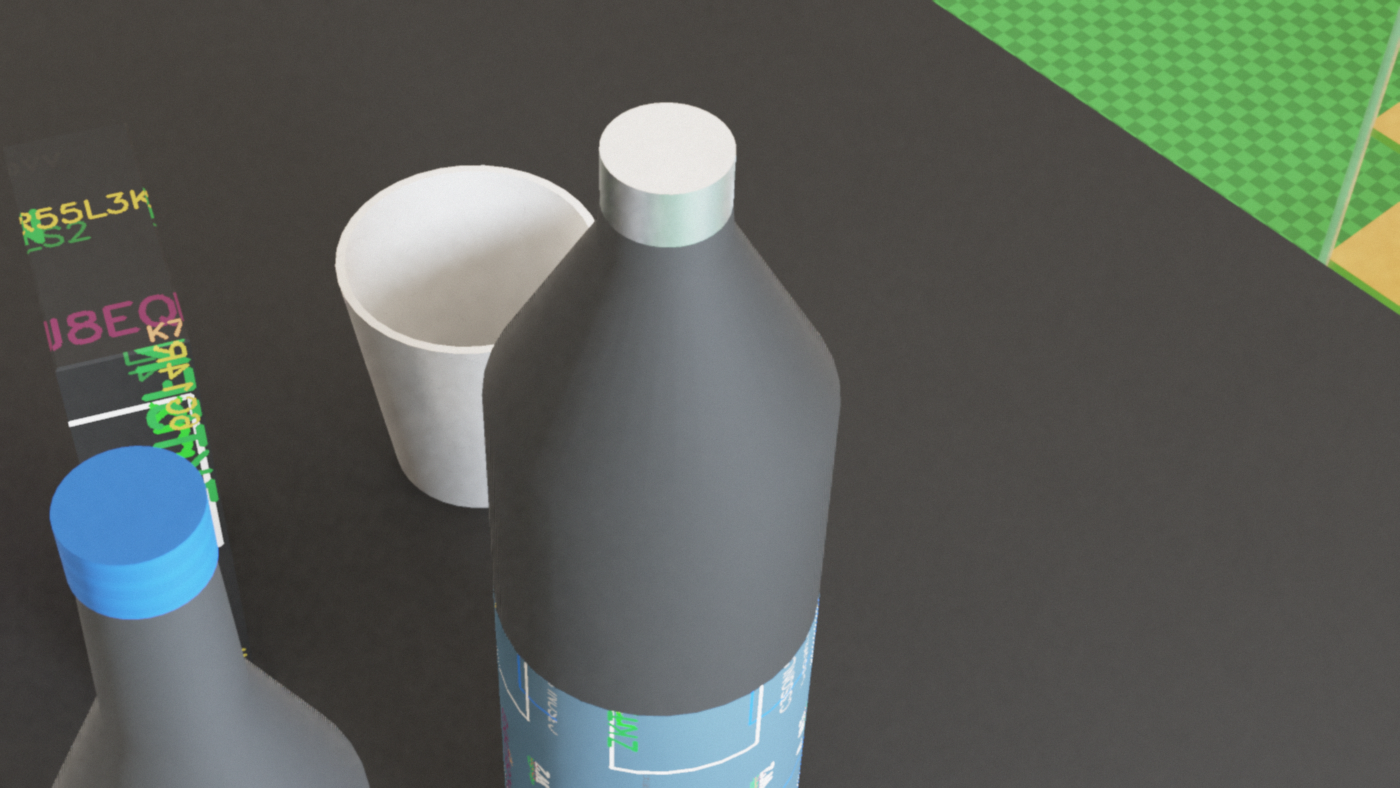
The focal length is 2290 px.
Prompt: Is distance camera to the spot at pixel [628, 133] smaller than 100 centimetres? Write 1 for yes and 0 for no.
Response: 1

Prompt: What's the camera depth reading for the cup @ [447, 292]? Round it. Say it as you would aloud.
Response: Eighty-four centimetres

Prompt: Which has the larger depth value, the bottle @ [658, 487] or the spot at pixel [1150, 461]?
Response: The spot at pixel [1150, 461]

